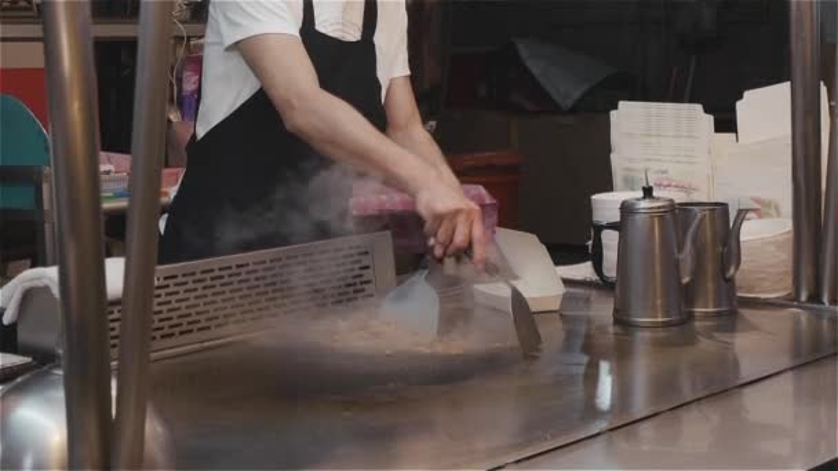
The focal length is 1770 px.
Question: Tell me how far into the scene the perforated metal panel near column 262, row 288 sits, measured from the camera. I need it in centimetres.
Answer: 254.3 centimetres

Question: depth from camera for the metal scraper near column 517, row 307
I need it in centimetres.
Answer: 253.5 centimetres

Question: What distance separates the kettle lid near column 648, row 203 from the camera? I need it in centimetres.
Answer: 265.6 centimetres

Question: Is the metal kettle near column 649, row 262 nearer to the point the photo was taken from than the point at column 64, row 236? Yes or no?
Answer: no

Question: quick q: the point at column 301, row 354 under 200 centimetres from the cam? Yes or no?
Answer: no

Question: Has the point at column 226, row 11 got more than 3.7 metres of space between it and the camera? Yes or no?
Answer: no

